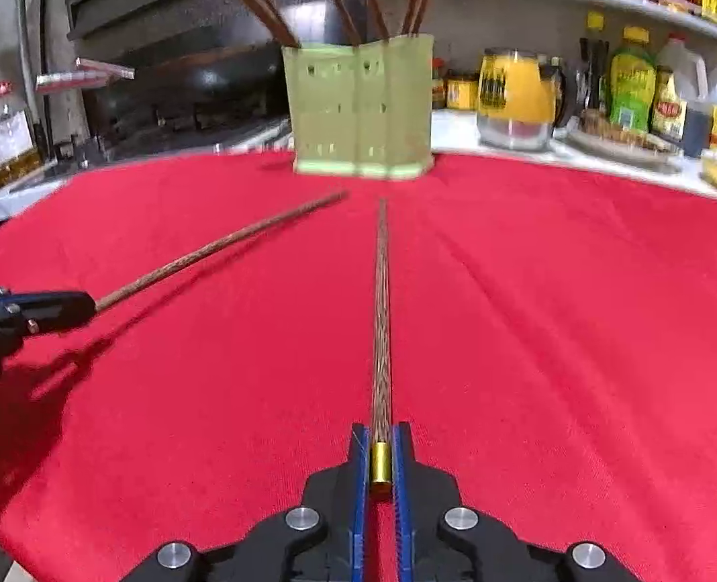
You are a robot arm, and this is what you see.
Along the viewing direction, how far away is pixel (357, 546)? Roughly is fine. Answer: 7 centimetres.
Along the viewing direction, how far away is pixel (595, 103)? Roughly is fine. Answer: 66 centimetres.
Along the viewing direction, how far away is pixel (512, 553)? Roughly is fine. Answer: 6 centimetres.
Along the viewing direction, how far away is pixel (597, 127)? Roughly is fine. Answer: 52 centimetres.
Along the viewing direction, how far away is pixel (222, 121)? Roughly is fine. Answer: 71 centimetres.
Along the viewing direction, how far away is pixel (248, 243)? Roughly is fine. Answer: 28 centimetres.
